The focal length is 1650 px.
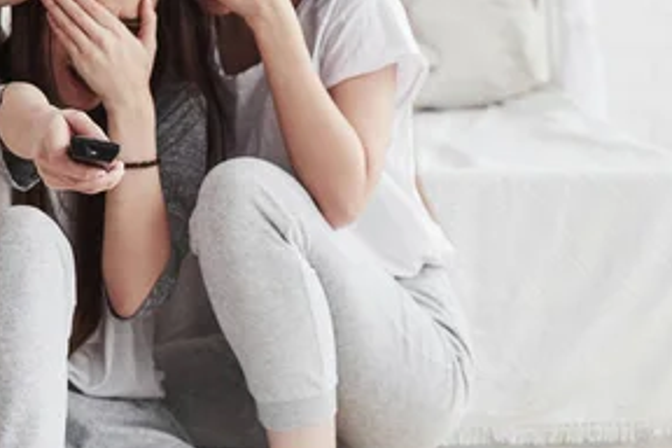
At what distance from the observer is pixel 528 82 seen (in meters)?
3.89

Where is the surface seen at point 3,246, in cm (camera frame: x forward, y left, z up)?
(166, 33, -2)

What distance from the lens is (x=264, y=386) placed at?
5.97 feet

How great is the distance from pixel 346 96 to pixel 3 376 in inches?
21.7

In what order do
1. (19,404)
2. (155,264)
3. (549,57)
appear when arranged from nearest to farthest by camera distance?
1. (19,404)
2. (155,264)
3. (549,57)

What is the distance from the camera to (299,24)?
1.95m

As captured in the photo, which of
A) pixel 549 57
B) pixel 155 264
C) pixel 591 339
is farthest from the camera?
pixel 549 57

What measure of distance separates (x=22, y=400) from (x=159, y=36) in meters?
0.54

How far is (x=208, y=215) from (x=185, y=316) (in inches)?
11.3

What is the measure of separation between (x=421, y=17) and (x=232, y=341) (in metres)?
2.20

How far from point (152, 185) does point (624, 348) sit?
2.78 feet

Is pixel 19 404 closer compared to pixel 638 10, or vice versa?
pixel 19 404

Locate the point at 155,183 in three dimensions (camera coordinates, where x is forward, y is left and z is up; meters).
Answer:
(1.84, 0.20, 0.05)

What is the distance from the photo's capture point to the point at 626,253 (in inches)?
93.2

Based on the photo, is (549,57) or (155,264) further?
(549,57)

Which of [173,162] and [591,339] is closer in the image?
[173,162]

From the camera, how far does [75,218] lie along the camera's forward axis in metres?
1.92

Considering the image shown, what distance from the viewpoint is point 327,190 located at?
187 centimetres

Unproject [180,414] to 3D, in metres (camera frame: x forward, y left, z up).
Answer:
(2.05, 0.19, -0.23)

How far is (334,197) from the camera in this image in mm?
1869

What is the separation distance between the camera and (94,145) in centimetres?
165

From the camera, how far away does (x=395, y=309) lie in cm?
192

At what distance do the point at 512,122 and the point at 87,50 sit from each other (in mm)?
1816
